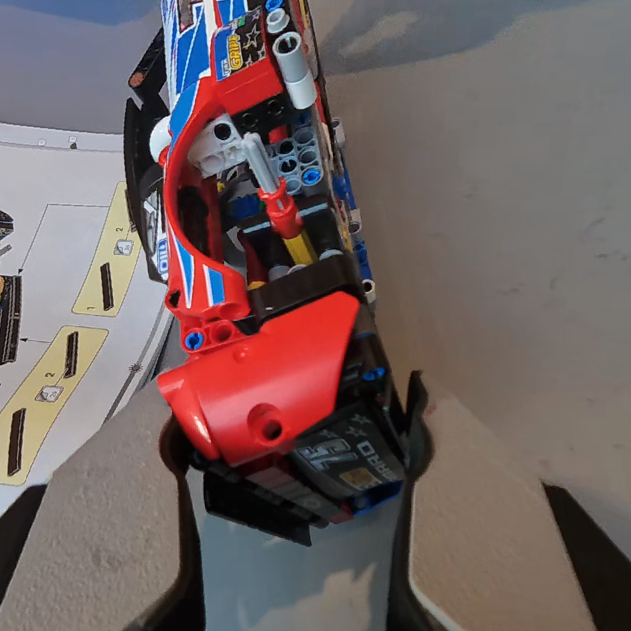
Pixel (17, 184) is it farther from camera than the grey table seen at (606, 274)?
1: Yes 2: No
1
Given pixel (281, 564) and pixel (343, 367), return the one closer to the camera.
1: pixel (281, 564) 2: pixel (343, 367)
2
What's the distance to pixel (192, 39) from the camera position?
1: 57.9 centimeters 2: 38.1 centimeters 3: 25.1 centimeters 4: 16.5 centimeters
4
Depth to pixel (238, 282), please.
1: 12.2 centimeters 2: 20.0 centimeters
1
